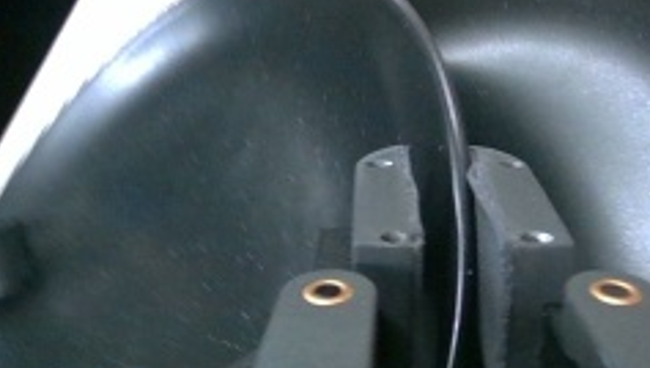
With the surface at column 333, row 64 set to zero depth, the surface at column 130, row 325 sits at 31 mm.
Comparing the surface at column 607, row 9 with the surface at column 165, row 28, the object at greater depth is the surface at column 165, row 28.
Measured from the camera, the surface at column 207, row 248 is 198 mm away.
In camera coordinates, the surface at column 346, row 72 has a depth of 165 mm.
The estimated depth of the surface at column 615, row 138 from the camera is 136 mm.
Between the surface at column 615, row 138 and the surface at column 346, row 72, the distance is 72 mm.
The direct distance between the surface at column 207, row 248 and the surface at column 165, row 28 works out to 78 mm.
